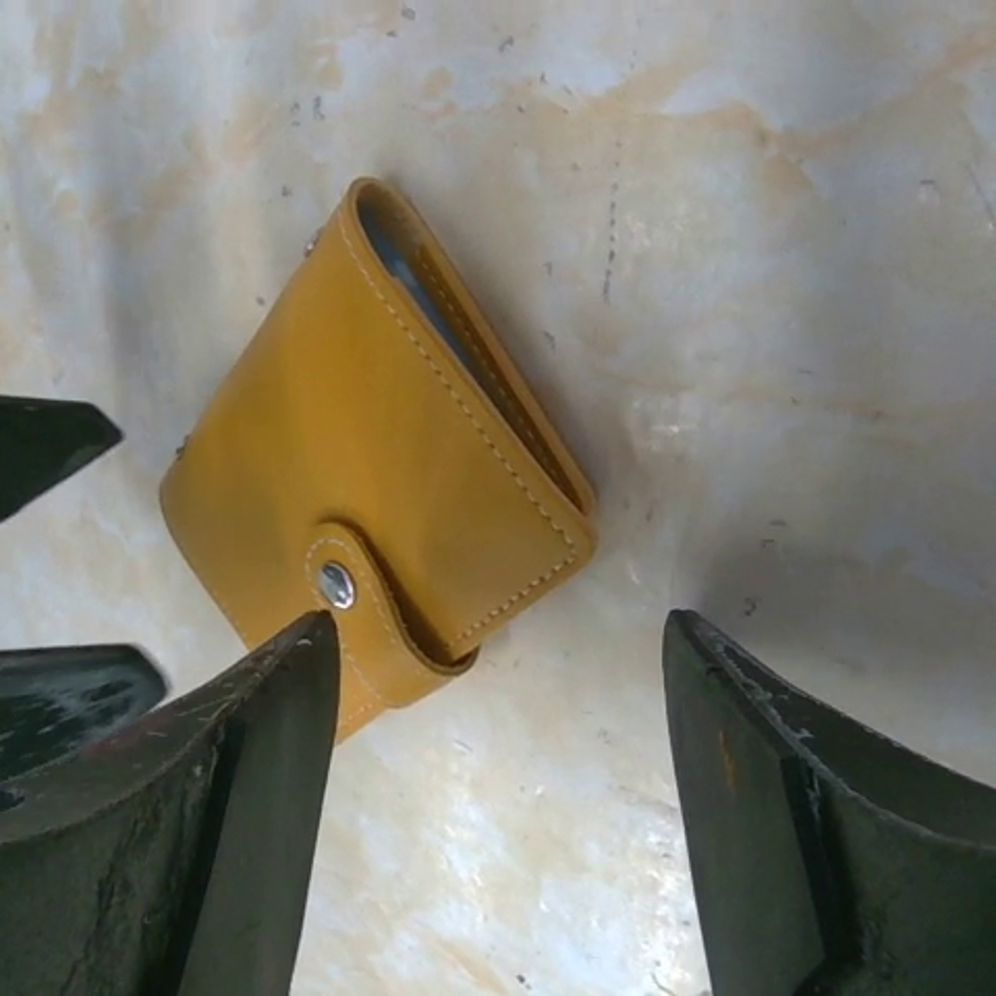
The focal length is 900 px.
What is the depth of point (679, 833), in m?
0.17
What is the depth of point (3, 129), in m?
0.25
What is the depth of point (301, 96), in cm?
17.3
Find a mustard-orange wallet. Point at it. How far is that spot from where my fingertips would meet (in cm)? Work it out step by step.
Where the fingertips would meet: pixel (501, 628), depth ~ 14.9 cm
Mustard-orange wallet: pixel (374, 492), depth ~ 16.3 cm
Forward = object depth - fingertip depth = 16.3 - 14.9 = 1.4 cm
Right of the fingertips ~ -2.3 cm
Down from the fingertips ~ -2.3 cm
Straight-line distance = sqrt(forward**2 + right**2 + down**2) = sqrt(1.4**2 + (-2.3)**2 + (-2.3)**2) = 3.5 cm
